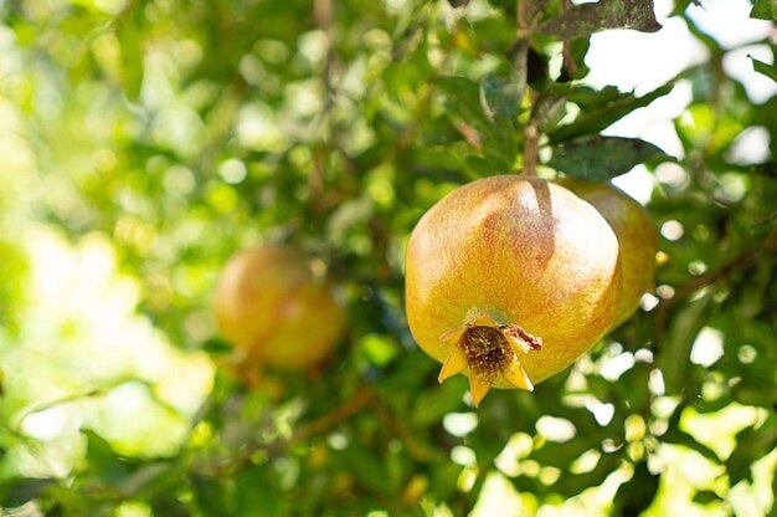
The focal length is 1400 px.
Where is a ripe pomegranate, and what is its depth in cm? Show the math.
Position in the image: (509, 282)
Edges: (422, 347), (598, 215)
Size in pixels = √((598 − 422)² + (347 − 215)²) = 220 px
Physical size ≈ 8.1 cm
Distance from the camera = focal length × physical size ÷ size in pixels = 1400 × 8.1 ÷ 220 = 51.5 cm
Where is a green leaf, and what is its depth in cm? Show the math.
Position in the image: (602, 109)
Edges: (550, 134), (670, 85)
Size in pixels = √((670 − 550)² + (134 − 85)²) = 130 px
Physical size ≈ 5.5 cm
Distance from the camera = focal length × physical size ÷ size in pixels = 1400 × 5.5 ÷ 130 = 59.2 cm
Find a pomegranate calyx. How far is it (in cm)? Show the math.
Position in the image: (488, 354)
Edges: (448, 354), (538, 349)
Size in pixels = √((538 − 448)² + (354 − 349)²) = 90 px
Physical size ≈ 3.3 cm
Distance from the camera = focal length × physical size ÷ size in pixels = 1400 × 3.3 ÷ 90 = 51.3 cm
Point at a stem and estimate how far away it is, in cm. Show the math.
Position in the image: (531, 149)
Edges: (530, 175), (531, 122)
Size in pixels = √((531 − 530)² + (175 − 122)²) = 53 px
Physical size ≈ 2.2 cm
Distance from the camera = focal length × physical size ÷ size in pixels = 1400 × 2.2 ÷ 53 = 58.1 cm
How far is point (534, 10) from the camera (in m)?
0.582
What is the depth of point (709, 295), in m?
0.663
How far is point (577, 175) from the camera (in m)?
0.586
